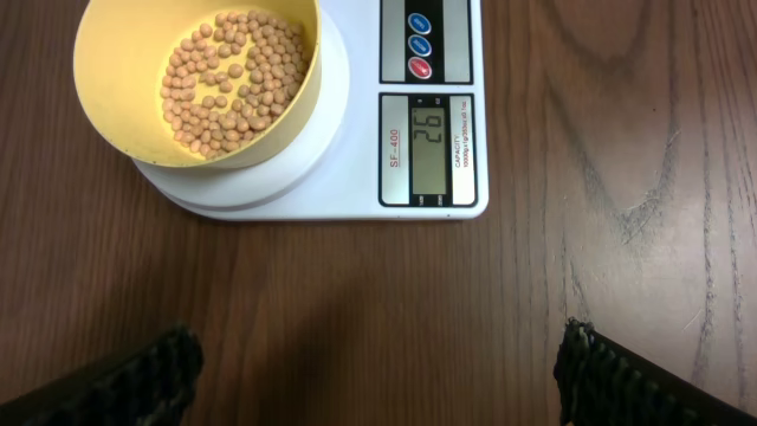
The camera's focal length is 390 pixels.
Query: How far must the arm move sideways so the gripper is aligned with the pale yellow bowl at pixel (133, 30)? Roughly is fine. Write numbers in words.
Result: thirteen centimetres to the left
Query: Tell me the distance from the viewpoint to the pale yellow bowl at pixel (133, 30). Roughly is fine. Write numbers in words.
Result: twenty centimetres
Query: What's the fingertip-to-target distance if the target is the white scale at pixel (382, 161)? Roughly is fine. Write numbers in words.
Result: fourteen centimetres
